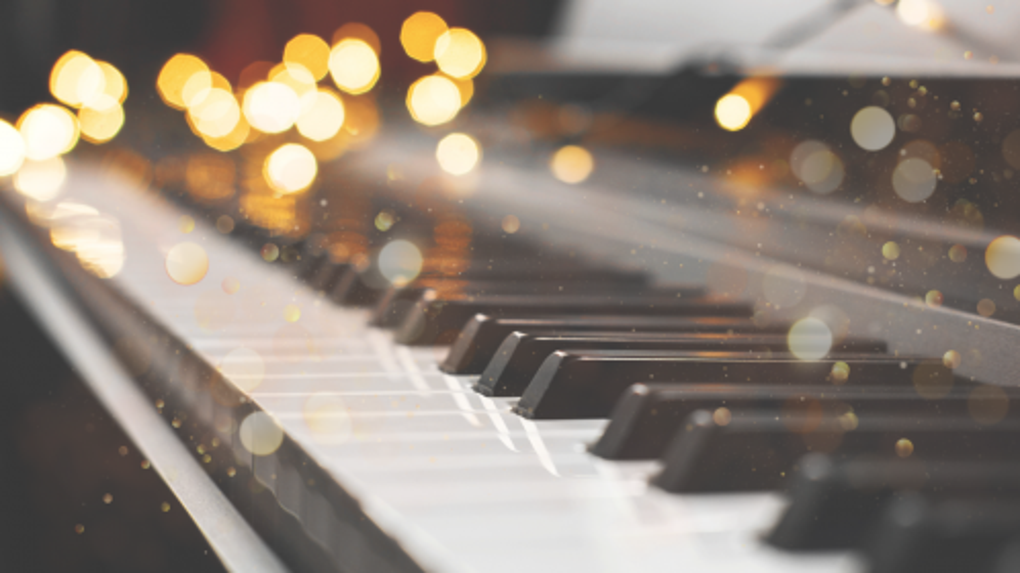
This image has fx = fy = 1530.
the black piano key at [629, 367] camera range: 27 cm
